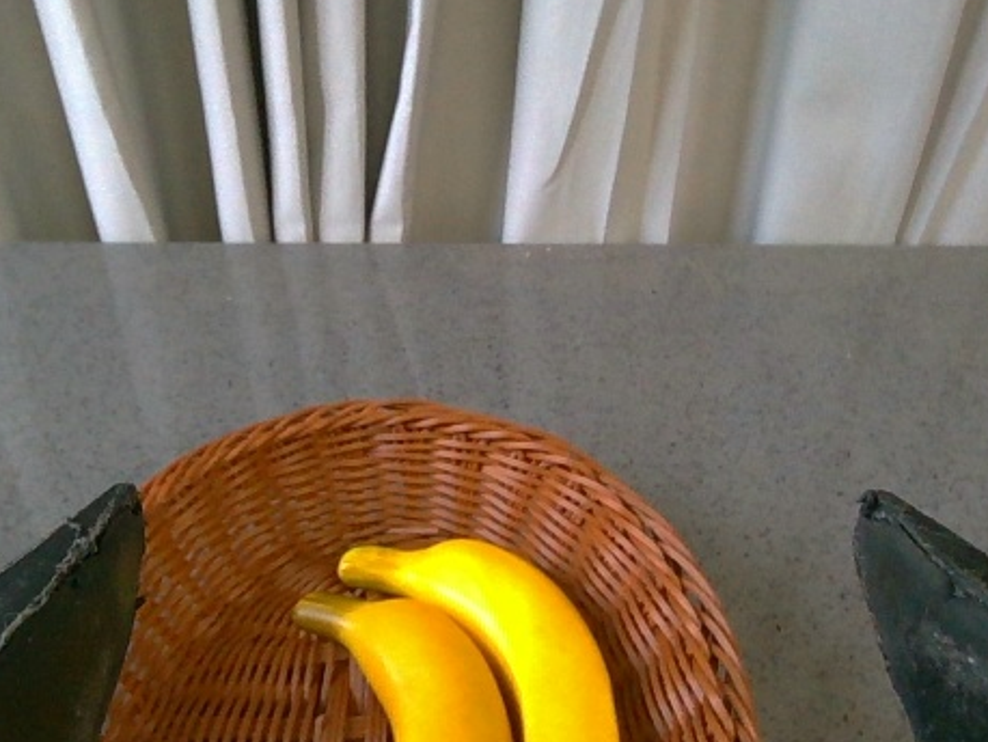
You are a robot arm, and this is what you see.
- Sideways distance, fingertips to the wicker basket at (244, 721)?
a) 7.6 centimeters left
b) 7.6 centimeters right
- a) 7.6 centimeters left
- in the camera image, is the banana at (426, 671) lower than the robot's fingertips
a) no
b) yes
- b) yes
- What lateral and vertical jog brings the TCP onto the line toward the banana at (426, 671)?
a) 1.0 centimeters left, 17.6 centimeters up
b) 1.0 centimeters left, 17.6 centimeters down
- b) 1.0 centimeters left, 17.6 centimeters down
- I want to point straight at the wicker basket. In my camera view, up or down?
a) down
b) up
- a) down
